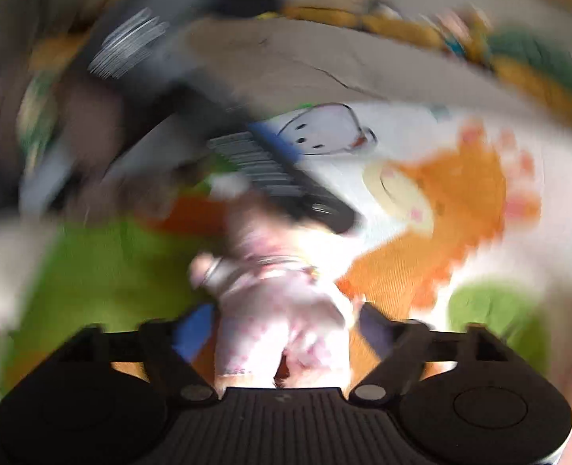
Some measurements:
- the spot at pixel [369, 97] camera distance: 1.152 metres
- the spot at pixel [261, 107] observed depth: 0.888 metres
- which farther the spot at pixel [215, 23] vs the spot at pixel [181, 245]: The spot at pixel [215, 23]
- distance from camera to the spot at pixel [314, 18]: 1.443 metres
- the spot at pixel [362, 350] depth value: 0.189 metres
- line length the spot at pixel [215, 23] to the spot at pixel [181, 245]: 2.150 metres
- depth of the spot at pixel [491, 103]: 0.771 metres
